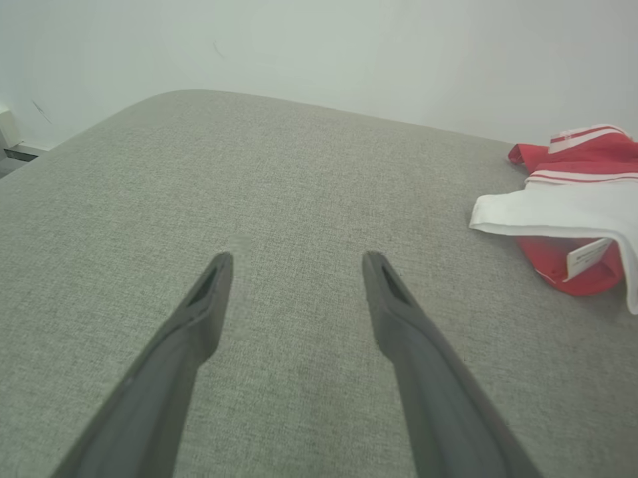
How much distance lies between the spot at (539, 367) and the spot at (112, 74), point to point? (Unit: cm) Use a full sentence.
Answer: From the spot at (539, 367) to the spot at (112, 74) it is 82.1 centimetres.
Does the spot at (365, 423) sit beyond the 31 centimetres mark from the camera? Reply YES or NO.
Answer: NO.
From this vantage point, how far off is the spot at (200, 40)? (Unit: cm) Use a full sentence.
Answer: From the look of it, the spot at (200, 40) is 57.9 centimetres from the camera.
